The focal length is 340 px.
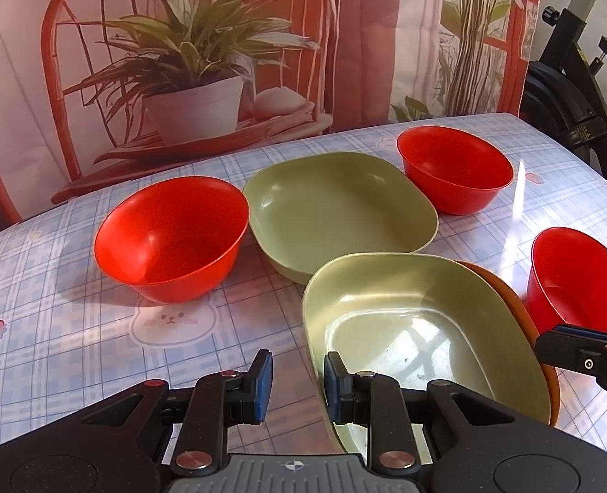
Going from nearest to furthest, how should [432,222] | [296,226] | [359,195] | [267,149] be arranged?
[432,222], [296,226], [359,195], [267,149]

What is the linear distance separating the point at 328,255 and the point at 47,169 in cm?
43.5

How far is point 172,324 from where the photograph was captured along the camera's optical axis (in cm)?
23.1

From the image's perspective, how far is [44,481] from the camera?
38mm

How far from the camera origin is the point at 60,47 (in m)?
0.299

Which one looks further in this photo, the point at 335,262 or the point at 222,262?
the point at 222,262

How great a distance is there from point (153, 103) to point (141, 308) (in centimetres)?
31.1

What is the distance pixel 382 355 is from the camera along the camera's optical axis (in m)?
0.179

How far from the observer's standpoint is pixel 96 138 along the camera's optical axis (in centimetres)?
41.0

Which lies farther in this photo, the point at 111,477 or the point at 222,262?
the point at 222,262

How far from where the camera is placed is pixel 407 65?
1.738 ft

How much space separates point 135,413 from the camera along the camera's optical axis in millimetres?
69

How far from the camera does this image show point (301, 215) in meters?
0.302

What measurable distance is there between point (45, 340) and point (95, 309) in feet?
0.177

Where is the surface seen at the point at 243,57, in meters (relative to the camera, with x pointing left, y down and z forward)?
(0.081, -0.263, 0.422)

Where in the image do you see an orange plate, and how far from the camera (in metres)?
(524,317), 0.168 metres

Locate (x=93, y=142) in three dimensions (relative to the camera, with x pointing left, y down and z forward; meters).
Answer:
(0.297, -0.155, 0.411)

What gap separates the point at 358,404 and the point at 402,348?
9.6 centimetres

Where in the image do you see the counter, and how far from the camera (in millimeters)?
[48, 334], 221 millimeters
